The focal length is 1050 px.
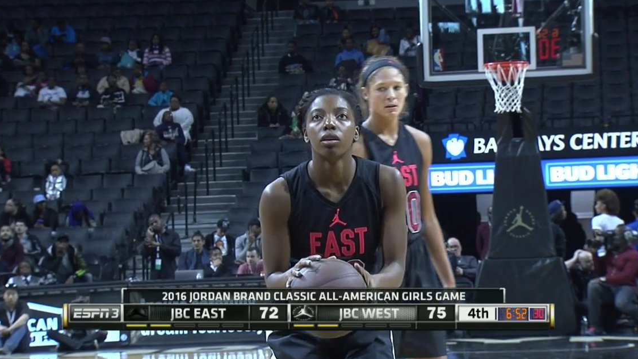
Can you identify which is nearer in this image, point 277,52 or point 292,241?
point 292,241

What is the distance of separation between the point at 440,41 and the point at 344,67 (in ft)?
12.4

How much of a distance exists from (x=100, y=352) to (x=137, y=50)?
8261 mm

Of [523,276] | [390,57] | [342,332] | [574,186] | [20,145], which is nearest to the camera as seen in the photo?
[342,332]

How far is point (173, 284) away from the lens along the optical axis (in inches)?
410

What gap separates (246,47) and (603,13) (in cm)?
614

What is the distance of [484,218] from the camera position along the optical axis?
15678mm

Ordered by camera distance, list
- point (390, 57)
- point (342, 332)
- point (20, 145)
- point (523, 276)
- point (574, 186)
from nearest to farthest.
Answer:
1. point (342, 332)
2. point (390, 57)
3. point (523, 276)
4. point (574, 186)
5. point (20, 145)

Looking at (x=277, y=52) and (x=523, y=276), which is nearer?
(x=523, y=276)

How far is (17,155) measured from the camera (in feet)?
52.3

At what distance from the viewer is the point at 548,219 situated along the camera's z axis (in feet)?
34.5

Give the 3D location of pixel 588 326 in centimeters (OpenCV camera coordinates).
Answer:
(283, 154, 1099)

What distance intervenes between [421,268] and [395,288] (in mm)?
2038

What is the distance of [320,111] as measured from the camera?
325 cm

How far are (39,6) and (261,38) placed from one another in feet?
16.4

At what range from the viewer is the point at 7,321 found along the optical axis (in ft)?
37.0

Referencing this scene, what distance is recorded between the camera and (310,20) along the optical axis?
18.1m

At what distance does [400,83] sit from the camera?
4435 mm

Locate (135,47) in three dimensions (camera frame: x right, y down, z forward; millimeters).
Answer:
(-3176, -2282, 18118)

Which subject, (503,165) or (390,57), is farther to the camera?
(503,165)

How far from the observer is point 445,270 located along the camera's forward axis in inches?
195

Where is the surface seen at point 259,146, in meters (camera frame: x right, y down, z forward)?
(-0.70, -0.39, 12.20)

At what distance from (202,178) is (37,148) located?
3776 mm
